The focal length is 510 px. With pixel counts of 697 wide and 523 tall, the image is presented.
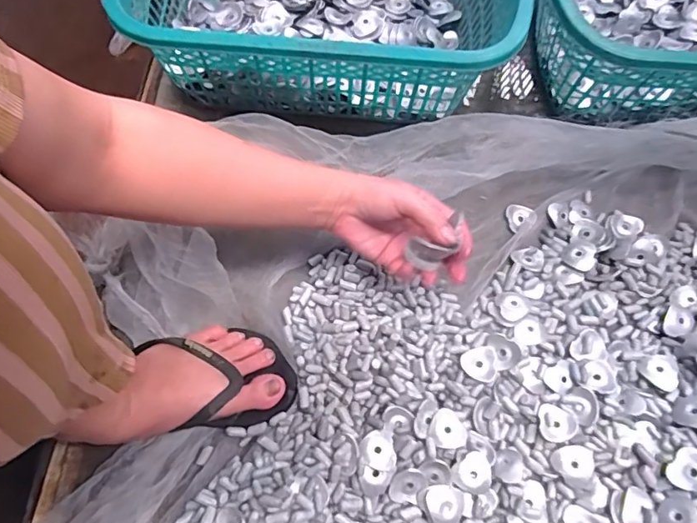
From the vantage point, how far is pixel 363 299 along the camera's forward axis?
53.6 centimetres

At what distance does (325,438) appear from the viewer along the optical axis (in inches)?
18.87

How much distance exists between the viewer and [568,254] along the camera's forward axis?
569 millimetres

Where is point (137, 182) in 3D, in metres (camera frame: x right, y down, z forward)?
(-0.151, -0.057, 0.355)

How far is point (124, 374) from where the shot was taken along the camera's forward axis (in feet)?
1.117

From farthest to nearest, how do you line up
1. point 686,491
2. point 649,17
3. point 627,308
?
point 649,17 → point 627,308 → point 686,491

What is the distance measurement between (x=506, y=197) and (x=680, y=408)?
0.893ft

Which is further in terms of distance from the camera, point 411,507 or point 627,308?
point 627,308

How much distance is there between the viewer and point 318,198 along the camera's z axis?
0.429 m

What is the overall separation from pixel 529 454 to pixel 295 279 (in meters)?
0.288

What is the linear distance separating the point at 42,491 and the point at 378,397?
0.330m

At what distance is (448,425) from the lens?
485 mm

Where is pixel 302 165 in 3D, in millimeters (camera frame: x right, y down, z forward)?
(-40, -81, 425)

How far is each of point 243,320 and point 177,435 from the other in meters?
0.126

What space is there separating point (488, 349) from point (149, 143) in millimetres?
365

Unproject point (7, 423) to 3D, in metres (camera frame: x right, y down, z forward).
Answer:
(-0.155, 0.073, 0.228)

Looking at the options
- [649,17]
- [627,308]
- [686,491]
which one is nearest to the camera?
[686,491]

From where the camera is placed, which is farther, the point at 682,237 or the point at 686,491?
the point at 682,237

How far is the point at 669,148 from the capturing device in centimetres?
56.5

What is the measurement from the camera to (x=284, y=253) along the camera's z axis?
1.820 ft

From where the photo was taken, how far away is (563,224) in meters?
0.589

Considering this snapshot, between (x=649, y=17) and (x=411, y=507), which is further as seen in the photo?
(x=649, y=17)

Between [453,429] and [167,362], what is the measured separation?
0.276 metres
